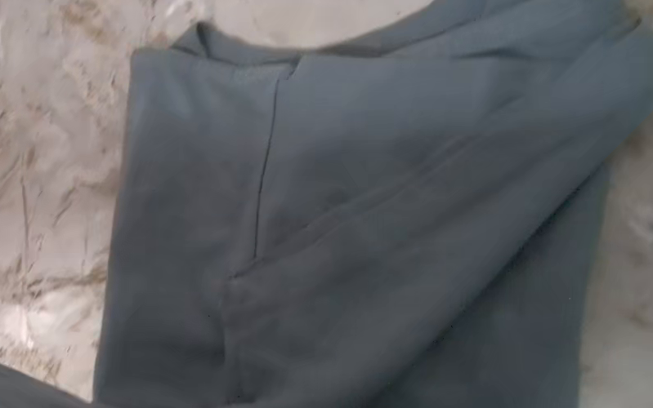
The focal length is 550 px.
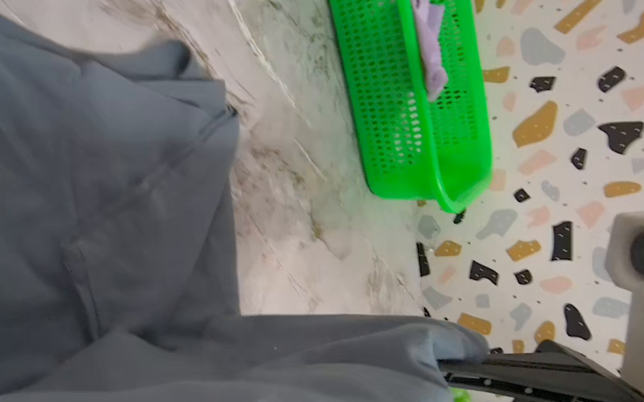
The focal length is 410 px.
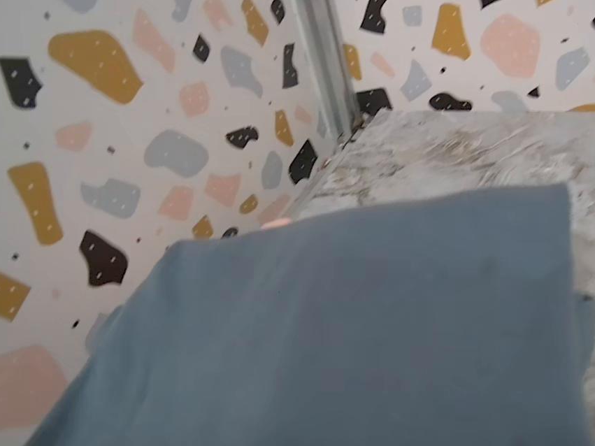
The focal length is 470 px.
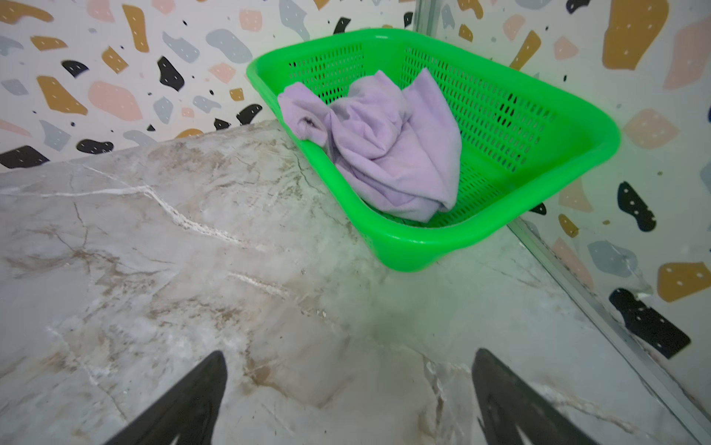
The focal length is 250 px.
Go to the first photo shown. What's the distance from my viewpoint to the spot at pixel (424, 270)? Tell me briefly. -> 24.6 cm, roughly.
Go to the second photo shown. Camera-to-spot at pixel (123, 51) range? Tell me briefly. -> 28.6 cm, roughly.
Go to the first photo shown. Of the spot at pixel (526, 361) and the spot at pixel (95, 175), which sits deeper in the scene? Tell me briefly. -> The spot at pixel (95, 175) lies farther out.
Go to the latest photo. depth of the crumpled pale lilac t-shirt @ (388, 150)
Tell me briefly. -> The crumpled pale lilac t-shirt @ (388, 150) sits about 27.7 cm away.
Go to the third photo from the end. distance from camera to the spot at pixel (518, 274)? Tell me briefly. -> The depth is 69.2 cm.
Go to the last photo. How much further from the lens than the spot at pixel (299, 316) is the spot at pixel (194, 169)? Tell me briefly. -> Estimated 13.7 cm.
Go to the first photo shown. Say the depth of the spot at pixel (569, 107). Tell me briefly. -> That's 25.0 cm.
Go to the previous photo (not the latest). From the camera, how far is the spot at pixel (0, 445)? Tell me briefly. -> The depth is 31.8 cm.
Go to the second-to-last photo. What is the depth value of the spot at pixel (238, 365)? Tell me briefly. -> It's roughly 20.1 cm from the lens.
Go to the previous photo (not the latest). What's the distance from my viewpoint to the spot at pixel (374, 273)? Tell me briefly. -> Close to 20.5 cm.
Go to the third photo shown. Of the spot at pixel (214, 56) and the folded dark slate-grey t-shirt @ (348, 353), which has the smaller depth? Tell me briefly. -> Pretty sure it's the folded dark slate-grey t-shirt @ (348, 353).
